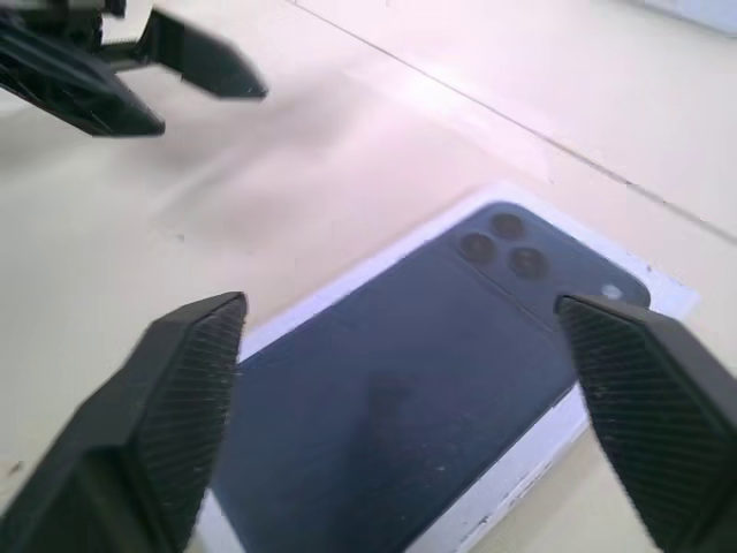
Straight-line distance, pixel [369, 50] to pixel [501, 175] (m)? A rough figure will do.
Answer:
0.17 meters.
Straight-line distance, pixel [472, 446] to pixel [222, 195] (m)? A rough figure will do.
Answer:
0.18 meters.
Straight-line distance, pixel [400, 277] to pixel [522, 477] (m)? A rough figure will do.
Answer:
0.08 meters.
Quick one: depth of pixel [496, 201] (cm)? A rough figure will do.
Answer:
21 centimeters.
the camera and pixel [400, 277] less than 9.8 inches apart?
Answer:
Yes.
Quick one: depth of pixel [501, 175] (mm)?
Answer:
241 millimeters.
